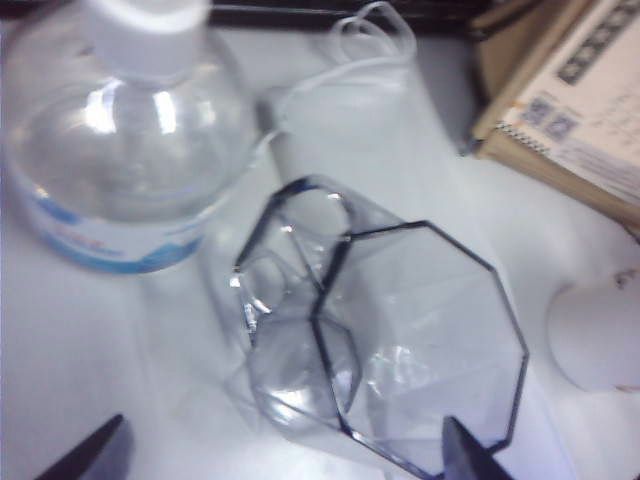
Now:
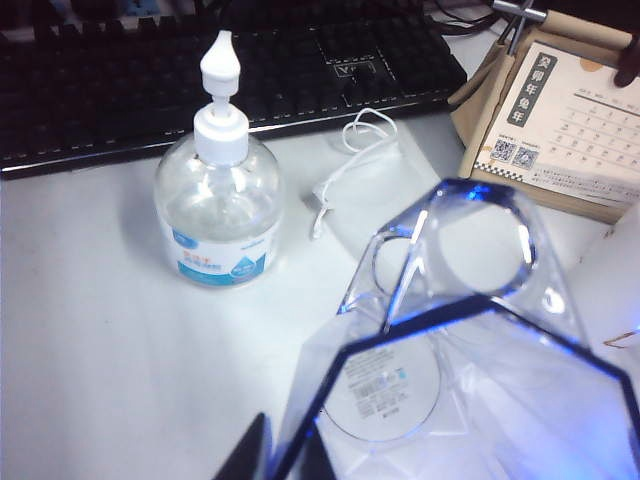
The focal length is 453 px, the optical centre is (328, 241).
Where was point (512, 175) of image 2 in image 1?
[538, 146]
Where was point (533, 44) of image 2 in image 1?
out of view
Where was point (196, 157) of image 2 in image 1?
[87, 51]
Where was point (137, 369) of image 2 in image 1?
out of view
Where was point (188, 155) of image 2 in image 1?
[70, 43]
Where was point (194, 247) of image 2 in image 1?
[74, 222]
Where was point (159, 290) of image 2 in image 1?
[8, 269]
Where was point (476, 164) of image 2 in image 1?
[500, 123]
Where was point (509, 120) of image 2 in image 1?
[560, 73]
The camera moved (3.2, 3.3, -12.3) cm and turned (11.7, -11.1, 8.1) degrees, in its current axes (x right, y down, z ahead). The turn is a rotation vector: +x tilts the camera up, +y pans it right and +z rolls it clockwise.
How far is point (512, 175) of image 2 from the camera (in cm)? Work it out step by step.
In image 1: (538, 146)
Lens distortion: small
Without the rotation = (538, 146) rotated by (-11.7, 11.1, -8.1) degrees = (637, 197)
Disparity in x = 637 − 512 = 125 px
Pixels from centre = 637 − 328 = 309 px
Depth = (focal length × move right − pixels from centre × move ahead) / disparity = (453 × 3.2 − 309 × (-12.3)) / 125 = (1449.6 − (-3800.7)) / 125 = 5250.3 / 125 = 42.0 cm
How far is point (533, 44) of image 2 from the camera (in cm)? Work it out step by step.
In image 1: out of view, so can't triangulate
Estimated depth ≈ 36.7 cm
